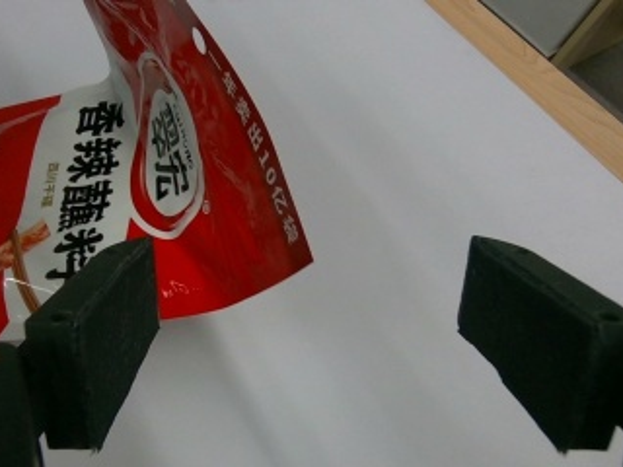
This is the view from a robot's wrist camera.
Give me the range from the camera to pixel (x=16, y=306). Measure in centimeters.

17.5 cm

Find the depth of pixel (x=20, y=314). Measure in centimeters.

17.3 cm

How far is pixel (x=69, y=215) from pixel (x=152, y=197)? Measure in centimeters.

4.6 cm

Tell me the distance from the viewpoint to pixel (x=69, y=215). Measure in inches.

7.6 in

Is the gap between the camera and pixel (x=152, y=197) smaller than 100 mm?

nope

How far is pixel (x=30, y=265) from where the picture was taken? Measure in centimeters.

18.3 cm

